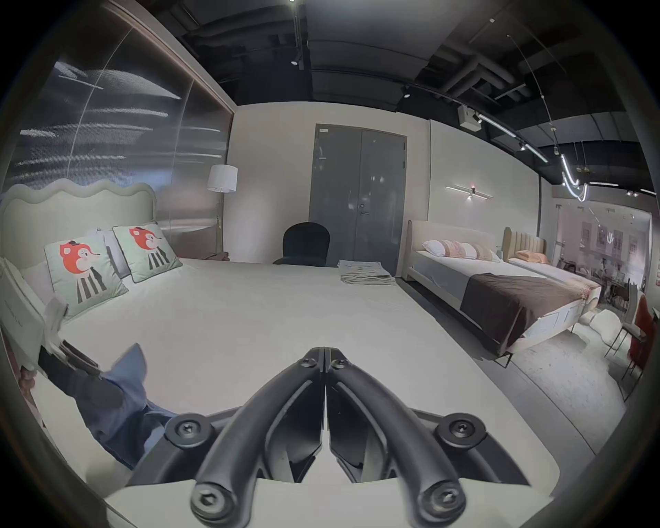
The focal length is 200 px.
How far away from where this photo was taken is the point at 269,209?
105.24 inches

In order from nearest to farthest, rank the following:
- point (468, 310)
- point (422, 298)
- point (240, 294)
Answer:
1. point (240, 294)
2. point (468, 310)
3. point (422, 298)

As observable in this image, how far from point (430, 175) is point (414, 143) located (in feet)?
1.888

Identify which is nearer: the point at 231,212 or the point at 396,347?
the point at 396,347

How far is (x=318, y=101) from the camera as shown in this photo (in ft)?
7.640

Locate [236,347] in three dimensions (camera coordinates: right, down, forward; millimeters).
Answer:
(-247, 215, 448)

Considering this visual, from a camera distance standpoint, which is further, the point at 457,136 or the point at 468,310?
the point at 457,136

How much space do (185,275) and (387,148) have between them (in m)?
3.004

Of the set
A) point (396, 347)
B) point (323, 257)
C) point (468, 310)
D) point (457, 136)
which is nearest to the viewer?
point (396, 347)

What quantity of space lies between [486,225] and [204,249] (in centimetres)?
468.8

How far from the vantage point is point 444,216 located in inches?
110.36

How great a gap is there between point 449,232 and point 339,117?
2.452 m

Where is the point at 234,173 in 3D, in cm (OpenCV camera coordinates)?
(-112.3, -108.2, 196.0)

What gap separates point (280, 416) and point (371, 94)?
10.698 feet

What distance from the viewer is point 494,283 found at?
1206mm

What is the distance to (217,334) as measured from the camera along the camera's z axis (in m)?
0.482

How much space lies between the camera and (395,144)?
2554mm

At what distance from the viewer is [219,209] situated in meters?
2.511

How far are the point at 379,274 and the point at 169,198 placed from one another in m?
2.073

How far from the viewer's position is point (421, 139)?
8.297 feet

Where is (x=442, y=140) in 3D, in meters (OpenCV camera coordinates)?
(1.893, -2.111, 2.503)

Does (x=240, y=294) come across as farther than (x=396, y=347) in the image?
Yes

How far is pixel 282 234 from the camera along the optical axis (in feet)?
9.088
